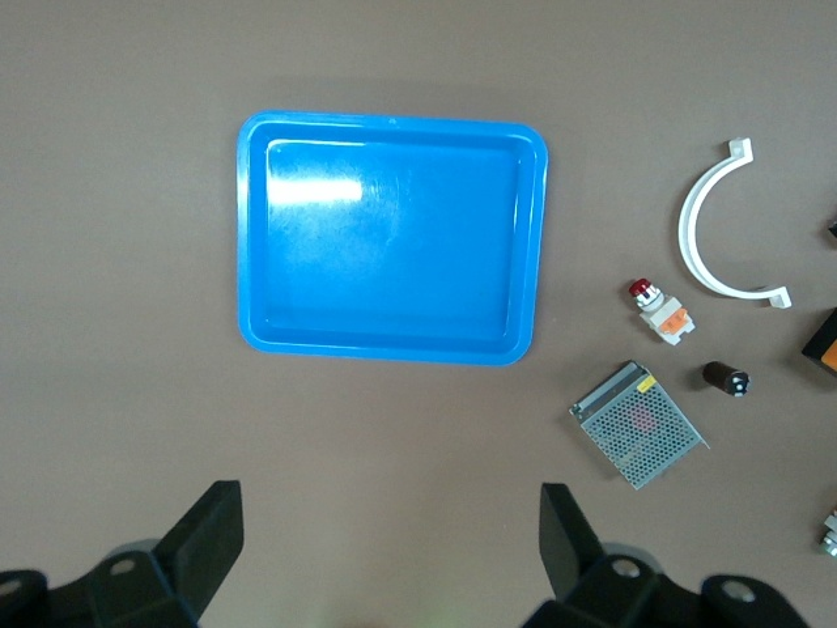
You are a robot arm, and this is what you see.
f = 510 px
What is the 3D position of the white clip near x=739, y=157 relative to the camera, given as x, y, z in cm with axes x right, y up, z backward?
34.6, 17.7, -54.8

